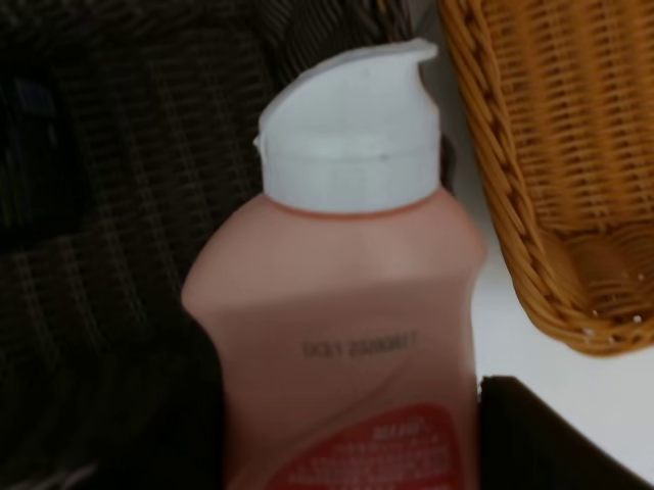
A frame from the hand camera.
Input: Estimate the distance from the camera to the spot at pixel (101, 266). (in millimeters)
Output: 275
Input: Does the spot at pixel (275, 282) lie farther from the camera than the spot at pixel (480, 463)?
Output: No.
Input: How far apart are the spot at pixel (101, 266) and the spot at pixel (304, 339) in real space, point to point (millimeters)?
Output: 206
